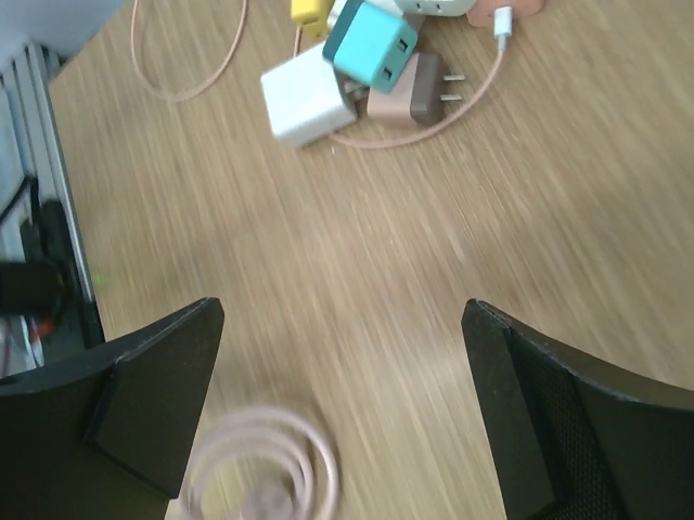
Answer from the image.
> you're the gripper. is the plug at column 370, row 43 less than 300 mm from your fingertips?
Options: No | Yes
Yes
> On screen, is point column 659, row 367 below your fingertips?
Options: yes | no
yes
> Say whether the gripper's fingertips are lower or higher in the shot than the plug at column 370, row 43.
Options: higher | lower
lower
